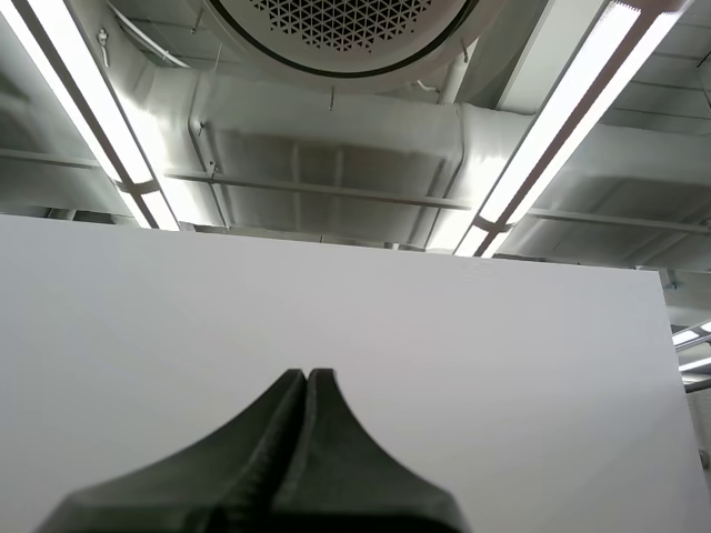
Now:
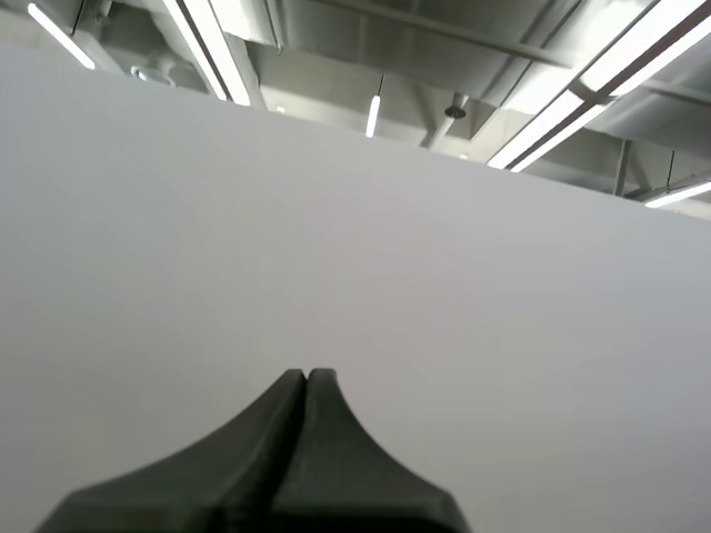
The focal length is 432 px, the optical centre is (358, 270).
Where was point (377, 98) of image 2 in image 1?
hidden
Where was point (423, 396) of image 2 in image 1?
[379, 411]
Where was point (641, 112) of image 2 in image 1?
[537, 234]
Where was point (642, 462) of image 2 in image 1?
[547, 431]
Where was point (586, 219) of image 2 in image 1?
[461, 272]
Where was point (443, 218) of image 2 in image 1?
[369, 286]
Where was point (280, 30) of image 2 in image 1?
[227, 214]
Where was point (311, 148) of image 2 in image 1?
[274, 256]
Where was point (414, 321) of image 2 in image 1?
[362, 357]
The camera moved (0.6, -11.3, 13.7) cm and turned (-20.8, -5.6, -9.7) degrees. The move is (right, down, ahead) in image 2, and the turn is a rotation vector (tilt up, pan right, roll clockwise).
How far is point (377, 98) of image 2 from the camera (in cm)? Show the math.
In image 1: hidden, so can't triangulate
Estimated depth ≈ 272.9 cm
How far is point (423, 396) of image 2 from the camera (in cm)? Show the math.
In image 1: (379, 411)
Lens distortion: small
Corrected for the turn = (379, 411) rotated by (20.8, 5.6, 9.7) degrees = (410, 255)
Shift in y = 255 − 396 = -141 px
Pixels from centre = 255 − 270 = -15 px
Depth = (focal length × move down − pixels from centre × move ahead) / shift = (432 × (-11.3) − (-15) × 13.7) / (-141) = (-4881.6 − (-205.5)) / (-141) = -4676.1 / (-141) = 33.2 cm
